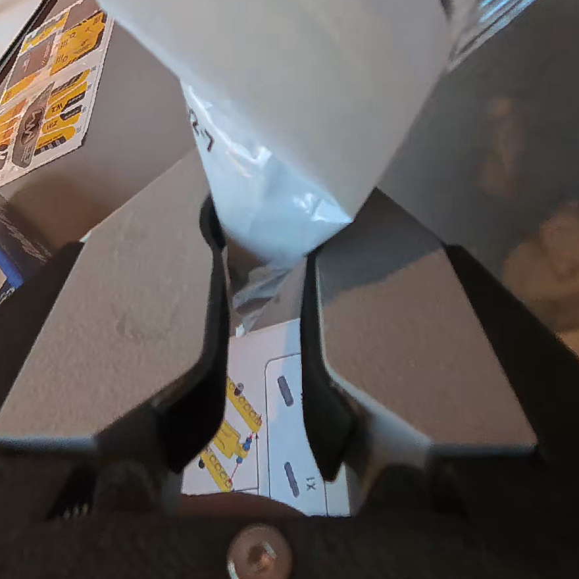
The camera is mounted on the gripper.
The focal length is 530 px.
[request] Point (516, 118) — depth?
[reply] Looks like 172 mm.
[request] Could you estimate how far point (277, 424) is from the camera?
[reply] 177 mm from the camera.
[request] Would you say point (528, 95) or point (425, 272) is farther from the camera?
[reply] My answer is point (528, 95).
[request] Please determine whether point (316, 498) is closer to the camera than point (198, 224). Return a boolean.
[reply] false
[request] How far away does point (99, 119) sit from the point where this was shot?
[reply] I'd say 311 mm.
